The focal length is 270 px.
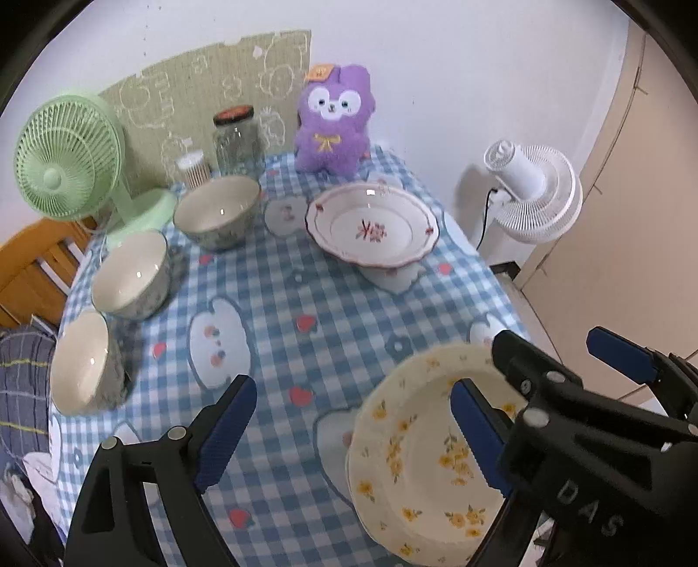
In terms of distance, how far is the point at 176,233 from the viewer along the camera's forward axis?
36.0cm

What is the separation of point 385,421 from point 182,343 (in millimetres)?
237

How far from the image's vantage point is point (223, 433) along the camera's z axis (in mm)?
78

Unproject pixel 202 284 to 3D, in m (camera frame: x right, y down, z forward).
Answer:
(-0.193, -0.027, 0.309)

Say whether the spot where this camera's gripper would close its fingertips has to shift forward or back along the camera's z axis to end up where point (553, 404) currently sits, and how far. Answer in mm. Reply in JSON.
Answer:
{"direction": "back", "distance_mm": 75}

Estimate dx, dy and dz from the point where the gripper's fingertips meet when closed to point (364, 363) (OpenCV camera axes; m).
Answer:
(0.013, 0.024, 0.134)

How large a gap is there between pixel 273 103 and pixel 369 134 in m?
0.224

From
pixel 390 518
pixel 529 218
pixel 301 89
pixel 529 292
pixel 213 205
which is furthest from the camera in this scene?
pixel 529 292

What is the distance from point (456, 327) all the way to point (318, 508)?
238 millimetres

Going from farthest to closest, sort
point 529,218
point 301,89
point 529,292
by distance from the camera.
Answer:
point 529,292
point 529,218
point 301,89

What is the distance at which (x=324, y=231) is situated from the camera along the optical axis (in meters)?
0.340

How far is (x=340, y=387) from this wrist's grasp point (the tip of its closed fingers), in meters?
0.128

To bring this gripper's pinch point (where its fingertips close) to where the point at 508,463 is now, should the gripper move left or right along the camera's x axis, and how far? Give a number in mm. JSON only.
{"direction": "right", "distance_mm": 41}

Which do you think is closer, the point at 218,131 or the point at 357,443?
the point at 357,443

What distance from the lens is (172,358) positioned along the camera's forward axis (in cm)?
25.2

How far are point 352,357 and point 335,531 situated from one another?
6.89 inches

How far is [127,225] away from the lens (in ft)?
1.130

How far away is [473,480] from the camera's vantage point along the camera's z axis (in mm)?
187

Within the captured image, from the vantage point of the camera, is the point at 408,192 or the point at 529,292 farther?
the point at 529,292

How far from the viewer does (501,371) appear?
104mm

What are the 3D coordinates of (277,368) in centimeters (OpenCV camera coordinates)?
(-7.5, 6.4, 25.7)

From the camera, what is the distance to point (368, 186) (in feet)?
1.257

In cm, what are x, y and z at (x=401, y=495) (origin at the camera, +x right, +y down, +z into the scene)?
(4.0, 15.3, 17.4)

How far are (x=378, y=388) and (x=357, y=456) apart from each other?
0.058 meters

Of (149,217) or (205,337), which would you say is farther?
(149,217)

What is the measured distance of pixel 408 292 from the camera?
314 mm

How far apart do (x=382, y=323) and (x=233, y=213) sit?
257mm
